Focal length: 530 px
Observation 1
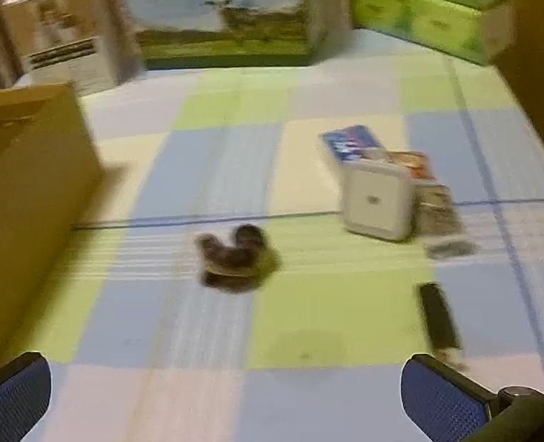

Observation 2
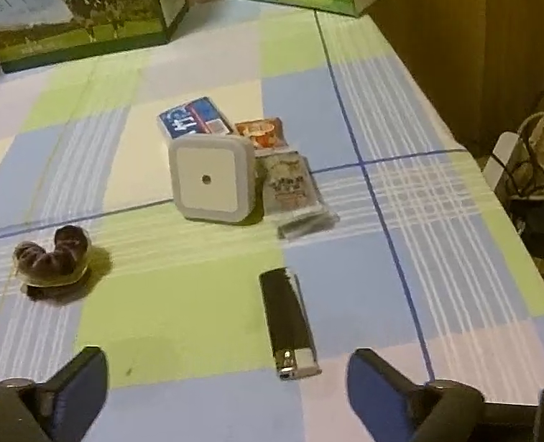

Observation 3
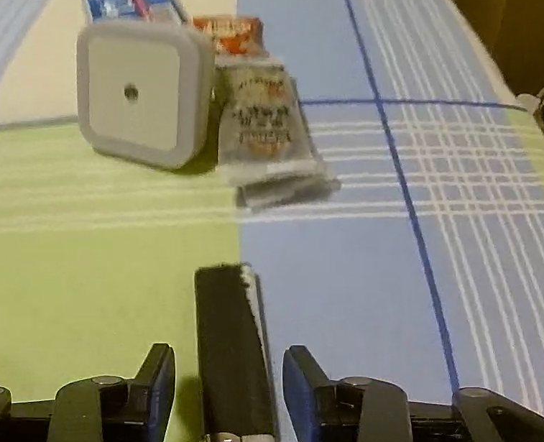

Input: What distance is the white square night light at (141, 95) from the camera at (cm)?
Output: 23.4 centimeters.
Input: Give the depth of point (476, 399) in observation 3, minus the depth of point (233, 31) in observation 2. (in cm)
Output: -58.5 centimeters.
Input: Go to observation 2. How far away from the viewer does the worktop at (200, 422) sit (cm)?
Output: 29.1 centimeters.
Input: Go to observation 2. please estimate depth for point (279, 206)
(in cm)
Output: 38.9 centimeters.
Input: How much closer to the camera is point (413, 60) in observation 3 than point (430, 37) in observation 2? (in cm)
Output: 54.3 centimeters.
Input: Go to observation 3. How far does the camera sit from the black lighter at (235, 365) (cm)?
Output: 17.9 centimeters.
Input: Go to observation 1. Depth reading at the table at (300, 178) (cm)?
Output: 56.2 centimeters.
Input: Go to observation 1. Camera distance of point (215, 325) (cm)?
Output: 42.9 centimeters.
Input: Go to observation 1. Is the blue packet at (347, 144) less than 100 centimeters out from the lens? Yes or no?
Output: Yes.
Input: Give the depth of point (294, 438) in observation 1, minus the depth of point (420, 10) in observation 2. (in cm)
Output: -47.3 centimeters.
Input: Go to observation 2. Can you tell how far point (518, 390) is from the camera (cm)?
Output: 27.1 centimeters.
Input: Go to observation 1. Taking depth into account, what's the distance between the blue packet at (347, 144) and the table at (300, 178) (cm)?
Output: 6.1 centimeters.
